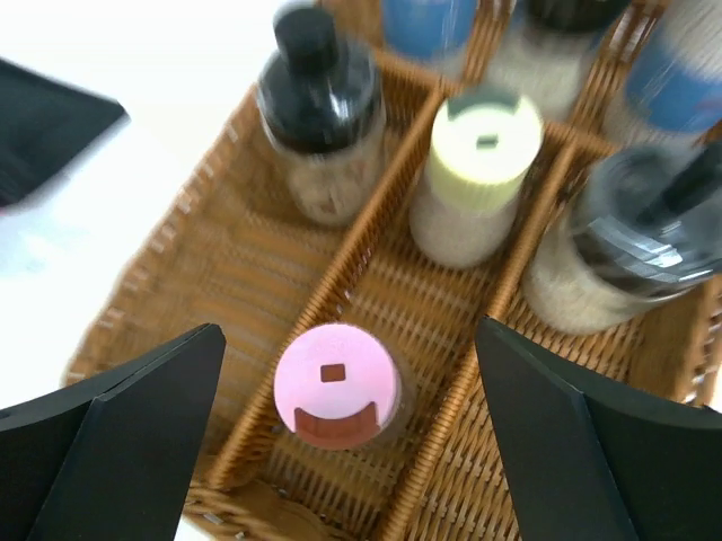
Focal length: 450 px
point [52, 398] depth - 8.6 cm
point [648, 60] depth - 23.7 cm
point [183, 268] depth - 27.5 cm
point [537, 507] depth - 9.8 cm
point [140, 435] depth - 9.4 cm
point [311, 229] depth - 30.2 cm
